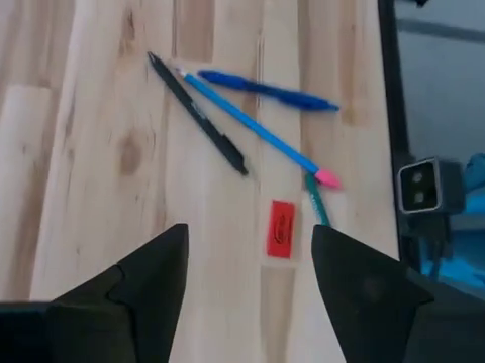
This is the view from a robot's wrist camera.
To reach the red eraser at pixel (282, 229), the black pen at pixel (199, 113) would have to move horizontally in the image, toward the right.
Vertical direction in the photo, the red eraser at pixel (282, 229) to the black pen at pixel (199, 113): up.
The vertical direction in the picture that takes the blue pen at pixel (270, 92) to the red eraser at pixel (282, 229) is down.
